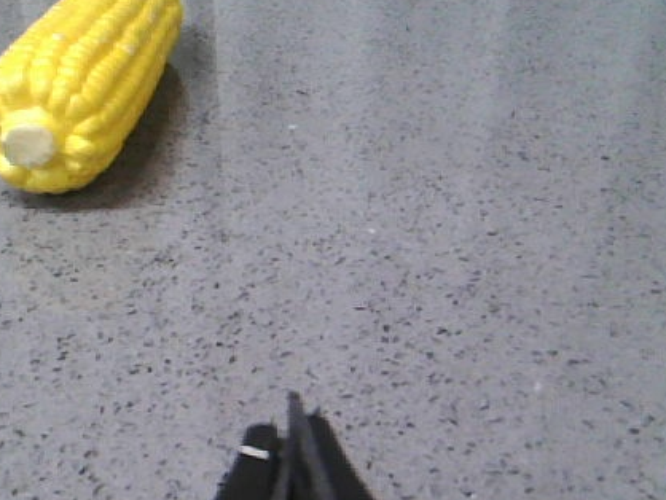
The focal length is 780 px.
**What's the extra depth of the spot at (177,247) beyond the spot at (434,478)?
A) 11.7 cm
B) 19.6 cm
C) 7.0 cm
D) 4.2 cm**
C

**What is the distance between the camera and the spot at (168,312)?
A) 21.5 cm
B) 4.5 cm
C) 9.8 cm
D) 47.1 cm**
A

**what is distance between the spot at (446,497) and the spot at (168,312)
A) 16.0 cm
B) 49.1 cm
C) 28.0 cm
D) 9.1 cm**
D

**Which has the lower depth value, the spot at (31,327) or the spot at (446,497)?
A) the spot at (446,497)
B) the spot at (31,327)**
A

**Distance of the spot at (93,137) from the lens?
A) 41.6 cm
B) 24.3 cm**
B

